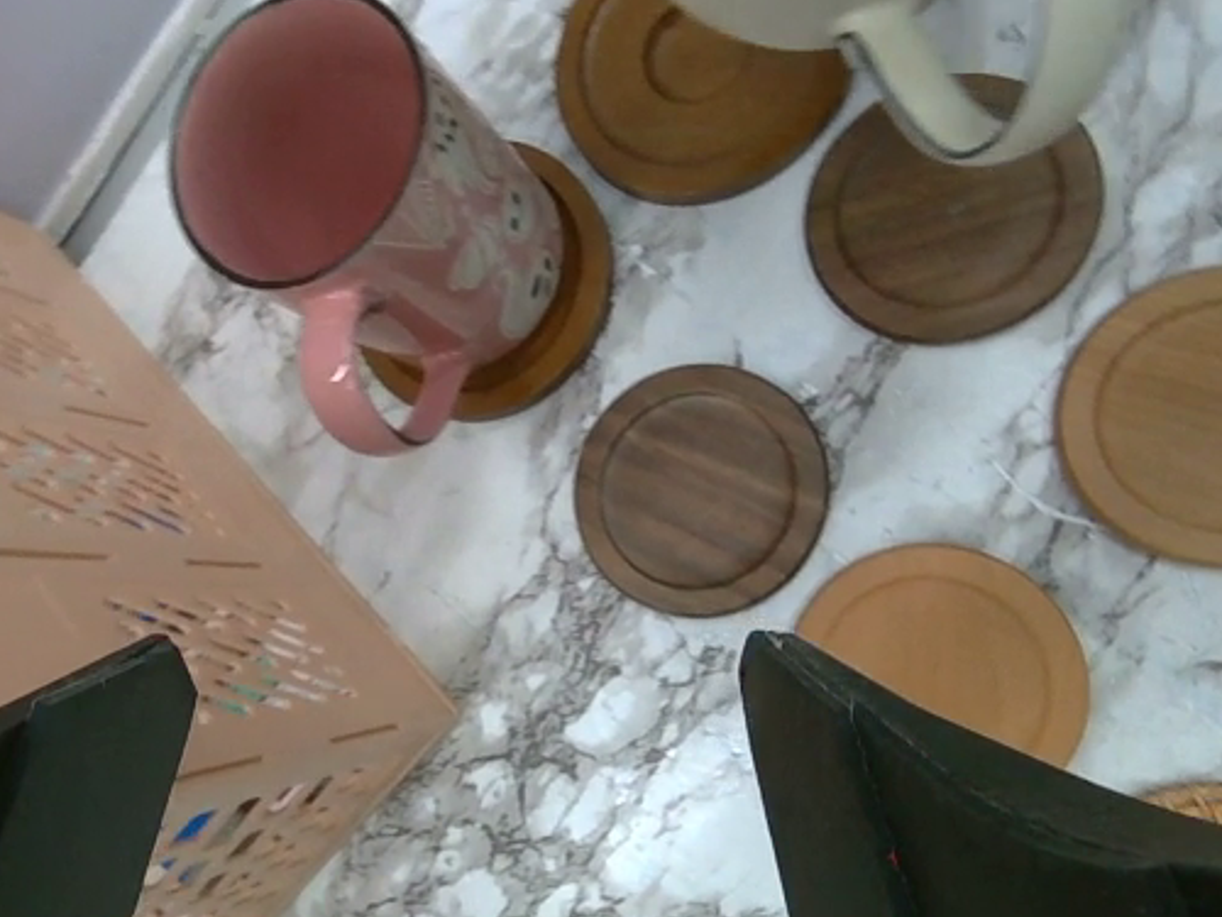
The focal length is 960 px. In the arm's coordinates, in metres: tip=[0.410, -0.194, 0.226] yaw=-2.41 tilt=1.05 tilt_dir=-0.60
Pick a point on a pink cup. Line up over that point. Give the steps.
Pink cup: at (340, 179)
Where the gripper would land: (711, 653)
Gap right in the image ≈ -0.097 m
Gap up in the image ≈ 0.154 m
Image right, in the arm's axes = (cos(yaw), sin(yaw)) = (cos(-2.41), sin(-2.41)) = (-0.744, -0.668)
Image up, in the arm's axes = (-sin(yaw), cos(yaw)) = (0.668, -0.744)
Move = gap right × image right + gap up × image up = -0.097 × (-0.744, -0.668) + 0.154 × (0.668, -0.744) = (0.175, -0.050) m
Target = tip + move = (0.410, -0.194) + (0.175, -0.050) = (0.585, -0.244) m
Length of the move = √(0.175² + (-0.050)²) = 0.182 m
Lined up to begin with (within 0.02 m)? 0.182 ≥ 0.02, so no
